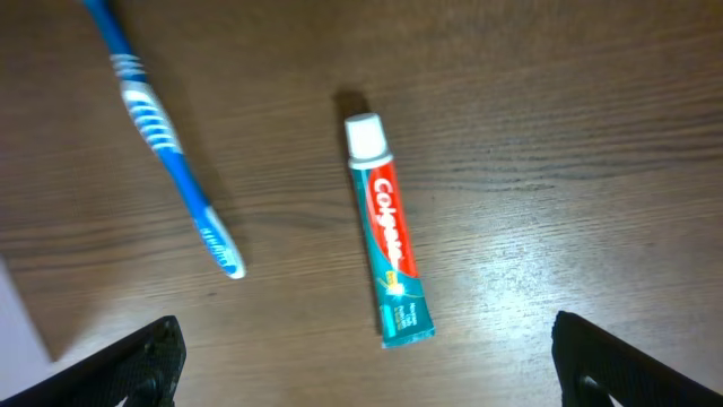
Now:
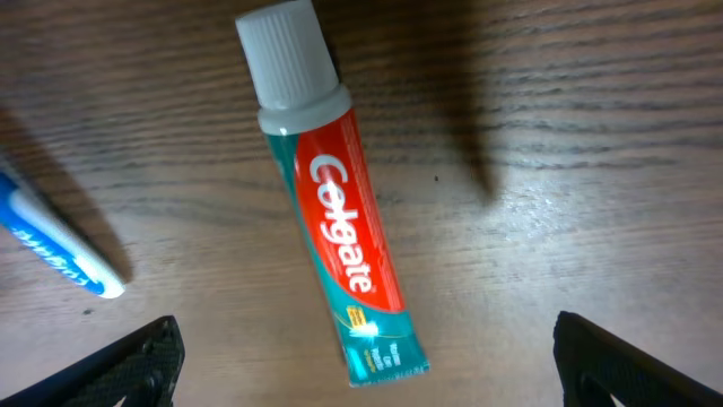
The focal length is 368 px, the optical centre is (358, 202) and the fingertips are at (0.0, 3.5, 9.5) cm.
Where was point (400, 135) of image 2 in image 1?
[414, 174]
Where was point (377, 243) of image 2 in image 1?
[404, 230]
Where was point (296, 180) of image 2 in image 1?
[367, 190]
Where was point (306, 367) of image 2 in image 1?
[350, 338]
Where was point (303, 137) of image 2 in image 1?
[372, 170]
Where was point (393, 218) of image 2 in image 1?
[410, 221]
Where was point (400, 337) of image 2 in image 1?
[417, 297]
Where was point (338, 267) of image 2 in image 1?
[383, 241]
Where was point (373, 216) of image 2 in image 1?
[402, 215]
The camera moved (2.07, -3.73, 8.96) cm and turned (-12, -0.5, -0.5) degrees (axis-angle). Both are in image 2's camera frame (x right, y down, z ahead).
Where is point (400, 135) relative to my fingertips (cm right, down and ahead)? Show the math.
Match in image 1: (414, 174)
Lens distortion: small
Corrected for the turn = (414, 174) rotated by (12, 0.5, 0.5) degrees = (420, 94)
Disparity in y = 94 - 135 = -41 px
Pixels from centre = 94 - 202 = -108 px
Depth = (focal length * move down - pixels from centre * move ahead) / disparity = (368 * (-3.73) - (-108) * 8.96) / (-41) = (-1372.64 - (-967.68)) / (-41) = -404.96 / (-41) = 9.9 cm
Right of the camera = (x - centre x) * depth / focal length = (400 - 358) * 9.9 / 368 = 1.1 cm
Down from the camera = (y - centre y) * depth / focal length = (135 - 202) * 9.9 / 368 = -1.8 cm
Offset = (right, down, depth) - fingertips = (1.1, -1.8, 9.9) - (0.0, 3.5, 9.5) = (1.1, -5.3, 0.4) cm
Between the fingers? no
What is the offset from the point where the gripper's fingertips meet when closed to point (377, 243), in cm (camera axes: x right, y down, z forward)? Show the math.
Match in image 1: (404, 230)
Lens distortion: small
Corrected for the turn = (404, 230) rotated by (12, 0.5, 0.5) degrees = (408, 153)
Disparity in y = 153 - 243 = -90 px
Pixels from centre = 153 - 202 = -49 px
Depth = (focal length * move down - pixels from centre * move ahead) / disparity = (368 * (-3.73) - (-49) * 8.96) / (-90) = (-1372.64 - (-439.04)) / (-90) = -933.6 / (-90) = 10.4 cm
Right of the camera = (x - centre x) * depth / focal length = (377 - 358) * 10.4 / 368 = 0.5 cm
Down from the camera = (y - centre y) * depth / focal length = (243 - 202) * 10.4 / 368 = 1.2 cm
Offset = (right, down, depth) - fingertips = (0.5, 1.2, 10.4) - (0.0, 3.5, 9.5) = (0.5, -2.3, 0.9) cm
Between the fingers? no
